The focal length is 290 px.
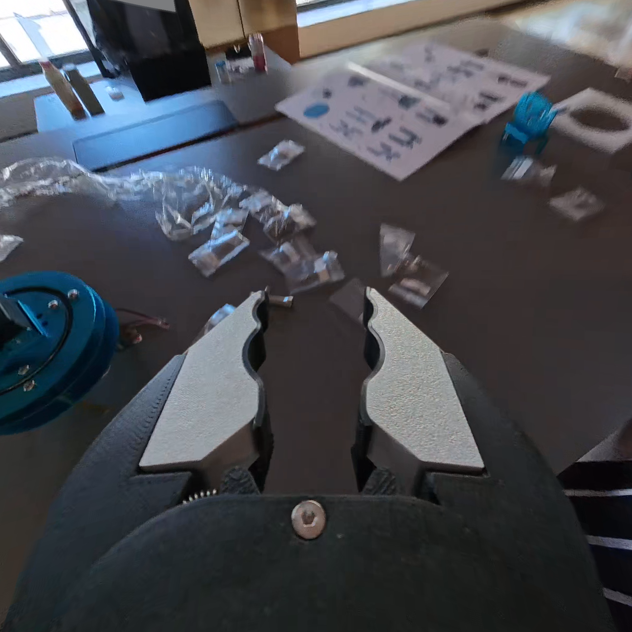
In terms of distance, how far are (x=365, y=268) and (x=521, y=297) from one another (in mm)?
161

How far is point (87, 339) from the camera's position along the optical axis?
20.3cm

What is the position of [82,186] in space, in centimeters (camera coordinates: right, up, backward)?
(-32.4, 18.1, -40.6)

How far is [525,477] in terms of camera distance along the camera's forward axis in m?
0.06

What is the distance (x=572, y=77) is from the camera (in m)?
0.53

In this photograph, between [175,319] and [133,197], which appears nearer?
[175,319]

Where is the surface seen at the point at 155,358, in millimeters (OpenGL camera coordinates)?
(-152, -40, -274)

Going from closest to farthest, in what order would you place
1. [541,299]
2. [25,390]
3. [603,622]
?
[603,622], [25,390], [541,299]

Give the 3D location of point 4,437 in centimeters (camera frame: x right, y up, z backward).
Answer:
(-26.0, -10.2, -24.3)

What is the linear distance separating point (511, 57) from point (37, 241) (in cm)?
87.4

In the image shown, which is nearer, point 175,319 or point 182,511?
point 182,511

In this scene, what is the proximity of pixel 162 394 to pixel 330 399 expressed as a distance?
185mm

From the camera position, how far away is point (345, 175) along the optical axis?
1.332 feet

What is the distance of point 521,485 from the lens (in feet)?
0.19

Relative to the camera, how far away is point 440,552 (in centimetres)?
4.6

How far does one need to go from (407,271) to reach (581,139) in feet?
1.25

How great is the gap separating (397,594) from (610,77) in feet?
2.79

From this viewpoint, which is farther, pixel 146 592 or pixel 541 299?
pixel 541 299

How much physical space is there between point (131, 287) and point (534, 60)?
0.82 metres

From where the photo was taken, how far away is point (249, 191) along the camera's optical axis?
1.296 feet

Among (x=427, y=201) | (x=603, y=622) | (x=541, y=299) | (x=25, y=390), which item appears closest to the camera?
(x=603, y=622)

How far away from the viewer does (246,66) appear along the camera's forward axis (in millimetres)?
1505

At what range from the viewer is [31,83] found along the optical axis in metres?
2.27
